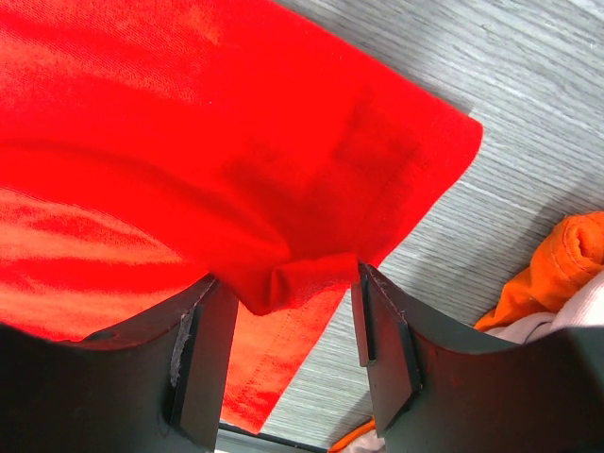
- If the gripper is at the image centre, which way, right or left, must it move in the image to get away from the red cloth near [185, 139]?
= right
- If x were measured leftward from the right edge, which of the orange cloth near [569, 259] and the image centre would have the higher x, the object or the centre?
= the centre
